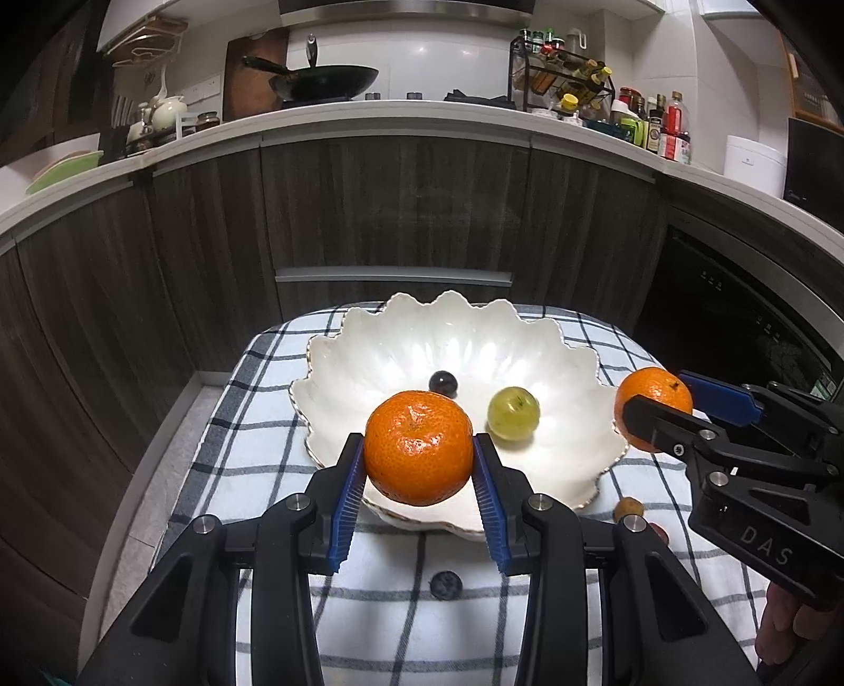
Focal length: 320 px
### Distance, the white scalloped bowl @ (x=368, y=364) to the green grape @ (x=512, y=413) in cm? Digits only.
15.6

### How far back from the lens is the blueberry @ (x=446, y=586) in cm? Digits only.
17.5

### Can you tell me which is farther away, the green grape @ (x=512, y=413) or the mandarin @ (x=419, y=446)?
green grape

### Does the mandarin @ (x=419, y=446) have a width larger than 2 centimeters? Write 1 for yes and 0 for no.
1

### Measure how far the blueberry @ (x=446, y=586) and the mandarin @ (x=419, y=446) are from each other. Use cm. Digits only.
14.0

